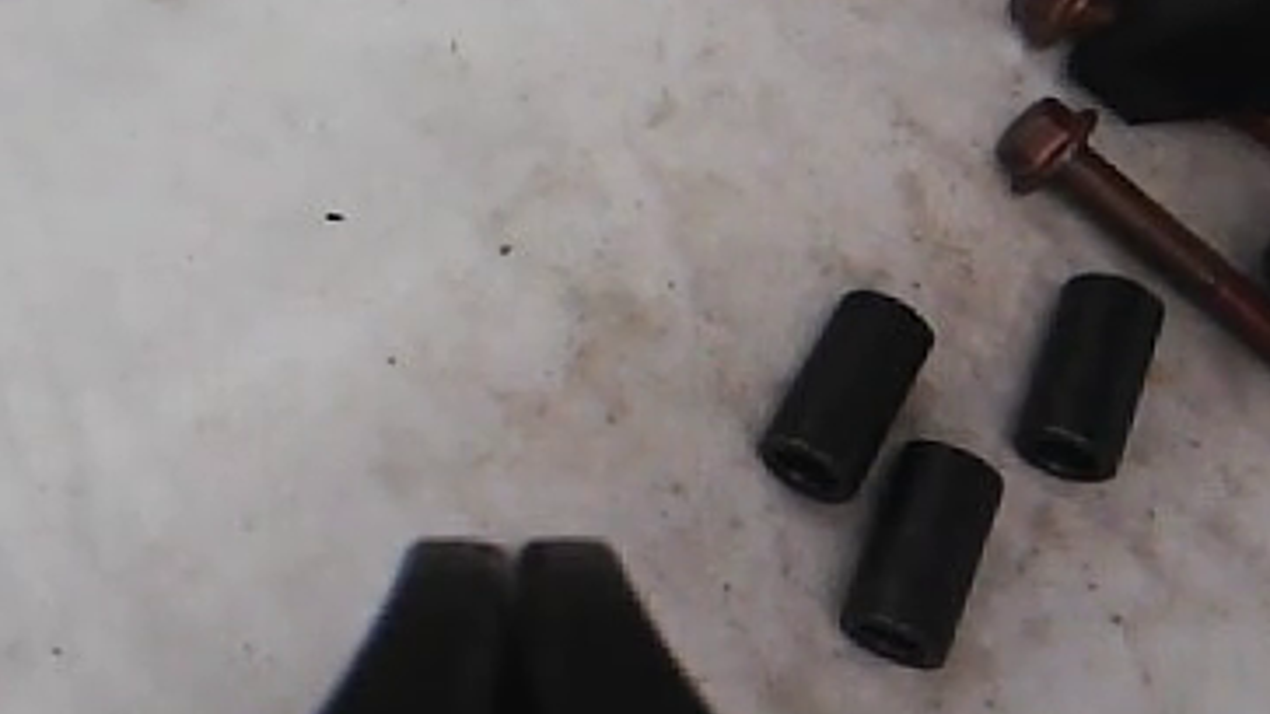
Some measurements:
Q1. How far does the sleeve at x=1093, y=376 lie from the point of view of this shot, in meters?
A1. approx. 0.300 meters

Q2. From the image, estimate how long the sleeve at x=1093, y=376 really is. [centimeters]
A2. approx. 3.7 centimeters

